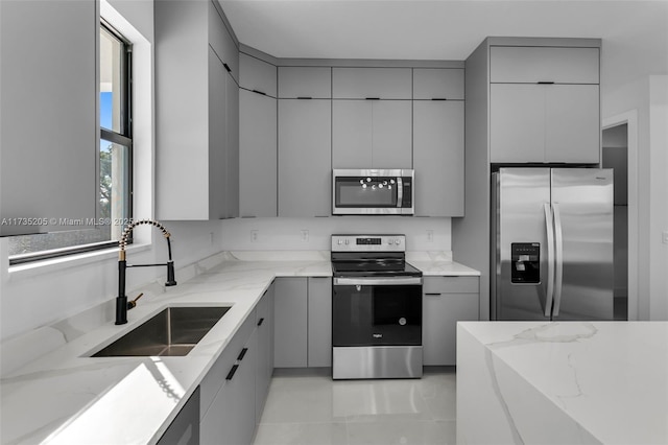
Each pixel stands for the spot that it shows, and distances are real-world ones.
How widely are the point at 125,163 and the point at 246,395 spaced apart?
4.66 ft

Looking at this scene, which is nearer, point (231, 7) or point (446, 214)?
point (231, 7)

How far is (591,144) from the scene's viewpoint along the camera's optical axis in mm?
2738

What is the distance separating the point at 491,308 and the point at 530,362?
1.81 m

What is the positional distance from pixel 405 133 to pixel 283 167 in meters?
1.10

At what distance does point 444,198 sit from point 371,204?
65 centimetres

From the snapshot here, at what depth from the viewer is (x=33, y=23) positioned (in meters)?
0.72

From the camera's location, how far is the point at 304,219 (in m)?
3.41

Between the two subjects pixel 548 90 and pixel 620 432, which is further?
pixel 548 90

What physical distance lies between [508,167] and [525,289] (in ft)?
2.99

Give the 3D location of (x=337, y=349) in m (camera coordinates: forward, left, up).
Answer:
(2.76, -0.03, -0.98)

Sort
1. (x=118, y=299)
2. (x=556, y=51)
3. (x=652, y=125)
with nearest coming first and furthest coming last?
(x=118, y=299) < (x=556, y=51) < (x=652, y=125)

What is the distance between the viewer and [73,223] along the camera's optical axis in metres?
0.82

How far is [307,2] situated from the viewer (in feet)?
7.21

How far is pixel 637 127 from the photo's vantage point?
3533 mm

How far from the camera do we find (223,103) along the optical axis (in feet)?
7.90

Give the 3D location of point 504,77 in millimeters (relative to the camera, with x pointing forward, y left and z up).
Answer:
(2715, -1303, 1104)

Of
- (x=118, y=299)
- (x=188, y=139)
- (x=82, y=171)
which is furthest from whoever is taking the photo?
(x=188, y=139)

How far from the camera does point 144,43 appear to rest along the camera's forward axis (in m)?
2.02

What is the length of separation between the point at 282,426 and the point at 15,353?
5.05 feet

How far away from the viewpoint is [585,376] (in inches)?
36.9

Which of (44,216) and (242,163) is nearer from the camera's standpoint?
(44,216)

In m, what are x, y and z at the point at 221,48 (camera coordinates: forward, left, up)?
(2.34, 0.74, 1.14)
